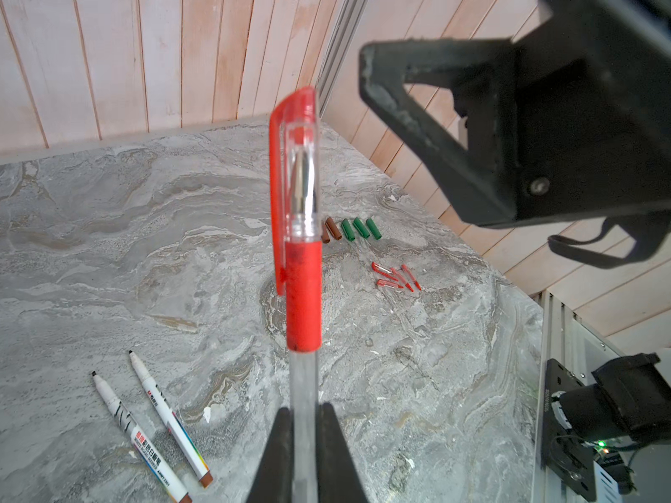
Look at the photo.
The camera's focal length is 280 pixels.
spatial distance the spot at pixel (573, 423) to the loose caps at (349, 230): 16.3in
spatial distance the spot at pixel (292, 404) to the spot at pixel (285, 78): 27.6in
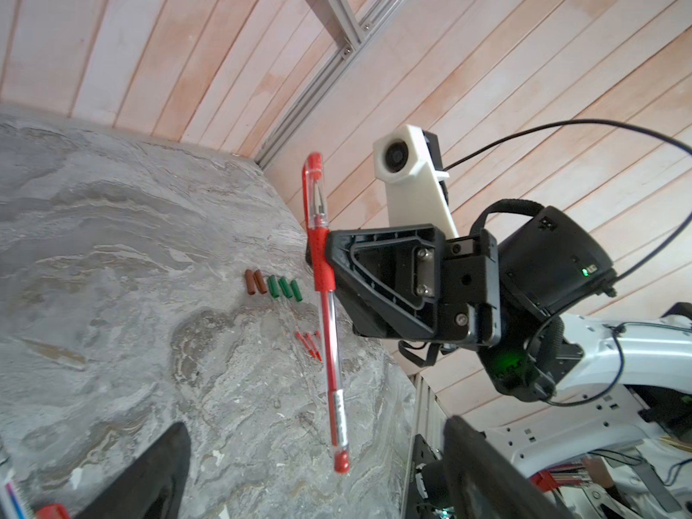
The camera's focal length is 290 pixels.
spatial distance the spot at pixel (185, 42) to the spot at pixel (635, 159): 32.9in
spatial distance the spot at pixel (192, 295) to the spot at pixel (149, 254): 2.8in
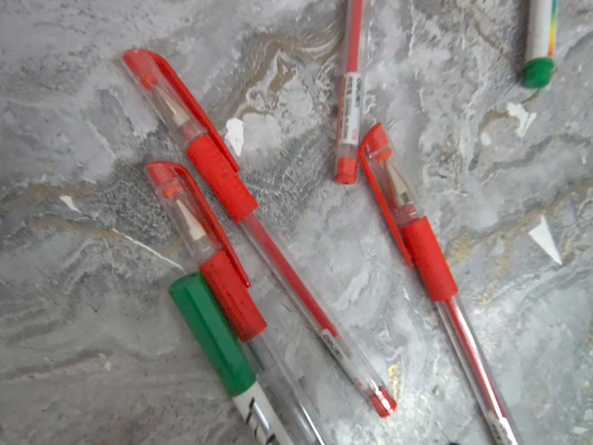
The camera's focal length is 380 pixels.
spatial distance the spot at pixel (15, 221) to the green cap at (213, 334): 3.0in
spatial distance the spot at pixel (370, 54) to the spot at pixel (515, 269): 3.9in
